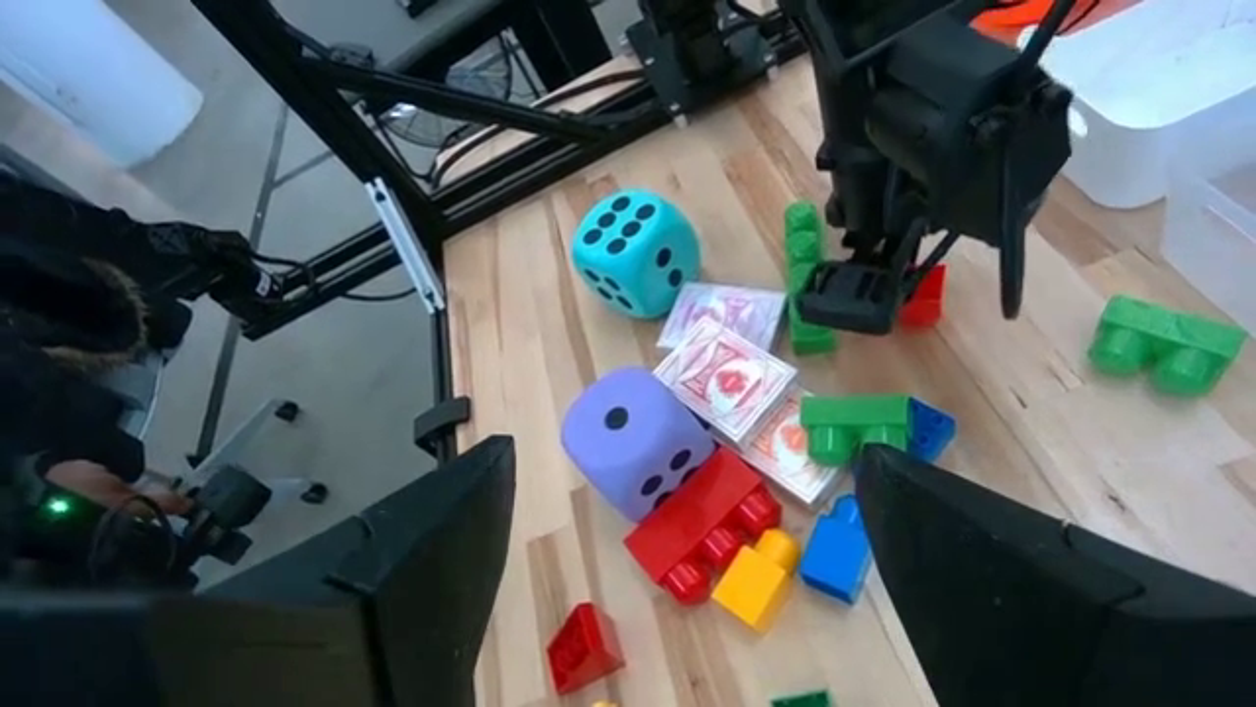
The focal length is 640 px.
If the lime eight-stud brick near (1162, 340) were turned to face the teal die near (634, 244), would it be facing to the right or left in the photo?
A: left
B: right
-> A: left
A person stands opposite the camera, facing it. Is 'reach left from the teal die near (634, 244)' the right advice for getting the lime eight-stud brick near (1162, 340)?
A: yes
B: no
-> A: yes
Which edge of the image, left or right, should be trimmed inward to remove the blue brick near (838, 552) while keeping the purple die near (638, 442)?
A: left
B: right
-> B: right
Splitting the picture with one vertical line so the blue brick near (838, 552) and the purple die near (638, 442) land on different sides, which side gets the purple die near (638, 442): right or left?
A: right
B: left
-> B: left
